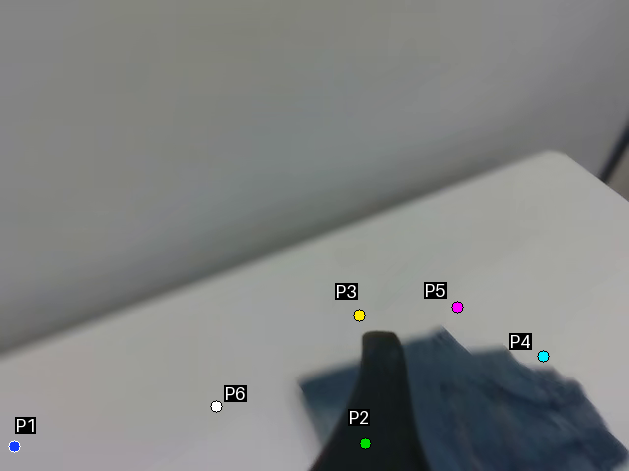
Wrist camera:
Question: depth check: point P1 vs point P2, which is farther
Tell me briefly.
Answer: Looks like point P1.

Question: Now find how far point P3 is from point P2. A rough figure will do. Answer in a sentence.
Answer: That's roughly 25 in.

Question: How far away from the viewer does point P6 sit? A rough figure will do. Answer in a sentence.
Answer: It's about 25 in away.

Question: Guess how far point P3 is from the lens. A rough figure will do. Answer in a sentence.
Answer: That's 29 in.

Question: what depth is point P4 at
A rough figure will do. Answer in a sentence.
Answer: It's 27 in away.

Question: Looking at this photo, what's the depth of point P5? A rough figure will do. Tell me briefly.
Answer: About 29 in.

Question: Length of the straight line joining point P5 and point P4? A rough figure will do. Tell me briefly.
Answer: Around 4 in, point to point.

